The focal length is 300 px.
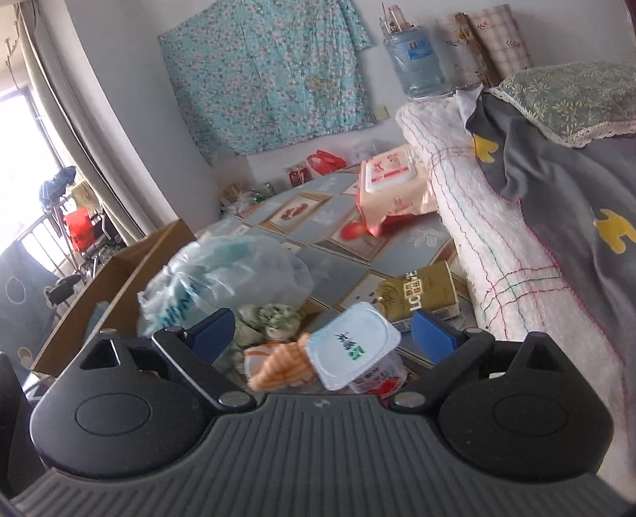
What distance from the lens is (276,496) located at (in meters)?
0.033

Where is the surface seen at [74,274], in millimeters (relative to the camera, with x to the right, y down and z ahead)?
(-1940, 224, 1711)

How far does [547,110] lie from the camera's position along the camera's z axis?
0.373 m

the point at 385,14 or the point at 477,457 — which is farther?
the point at 385,14

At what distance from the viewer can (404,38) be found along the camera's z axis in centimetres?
128.7

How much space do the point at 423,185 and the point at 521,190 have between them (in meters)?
0.141

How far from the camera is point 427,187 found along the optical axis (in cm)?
39.0

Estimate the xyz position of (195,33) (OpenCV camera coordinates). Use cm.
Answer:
(-88.3, -146.5, 152.8)

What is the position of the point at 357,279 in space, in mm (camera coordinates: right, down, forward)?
(43, 42, 370)

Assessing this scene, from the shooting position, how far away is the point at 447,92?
1451mm

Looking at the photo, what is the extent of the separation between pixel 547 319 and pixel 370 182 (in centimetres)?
33.2

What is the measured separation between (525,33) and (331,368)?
2125 millimetres

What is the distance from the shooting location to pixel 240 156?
2.062 metres

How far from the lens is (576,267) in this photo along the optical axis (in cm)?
19.2

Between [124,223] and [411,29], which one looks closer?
[411,29]

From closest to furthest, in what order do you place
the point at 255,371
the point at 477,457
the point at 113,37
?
the point at 477,457, the point at 255,371, the point at 113,37

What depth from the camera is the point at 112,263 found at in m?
0.591

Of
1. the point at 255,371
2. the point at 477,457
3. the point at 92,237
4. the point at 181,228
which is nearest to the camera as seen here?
the point at 477,457

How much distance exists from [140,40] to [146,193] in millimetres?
1203

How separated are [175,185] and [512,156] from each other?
6.141 feet

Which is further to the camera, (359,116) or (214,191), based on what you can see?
(214,191)

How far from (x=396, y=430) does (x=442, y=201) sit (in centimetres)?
34.0

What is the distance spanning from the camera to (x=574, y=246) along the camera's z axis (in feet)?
0.680
